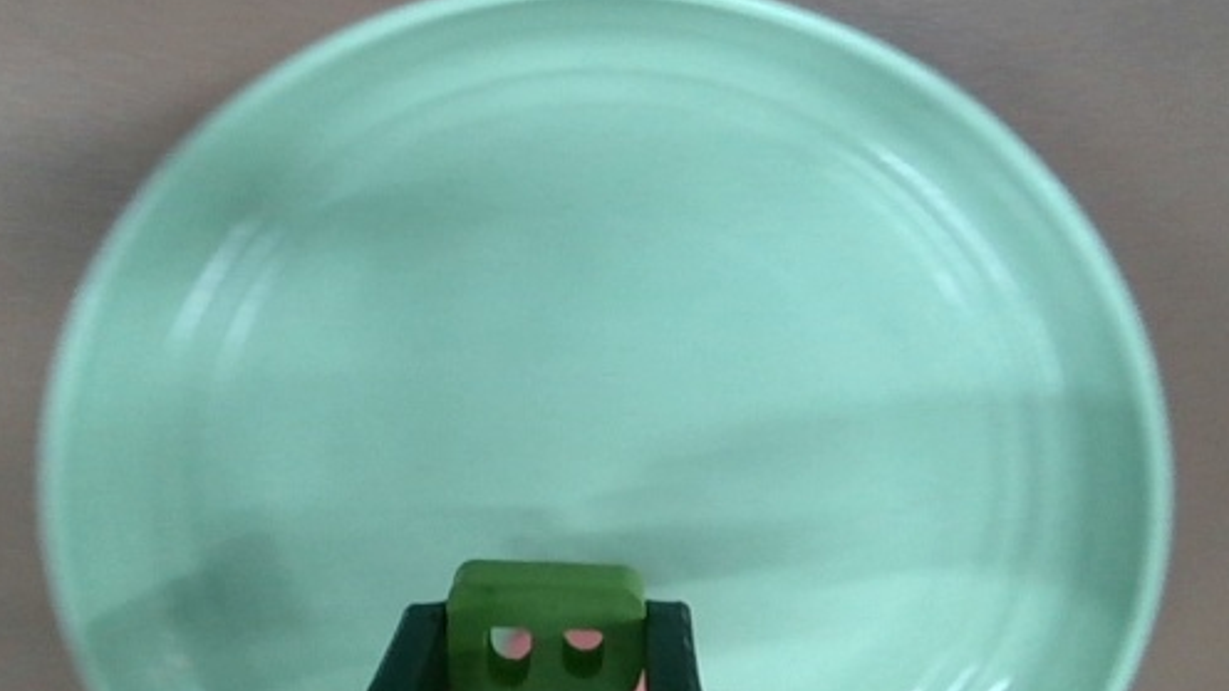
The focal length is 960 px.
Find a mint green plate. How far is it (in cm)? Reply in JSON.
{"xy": [638, 271], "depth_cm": 17.9}
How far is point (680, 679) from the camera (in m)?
0.131
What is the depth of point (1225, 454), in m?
0.188
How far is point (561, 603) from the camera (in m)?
0.150
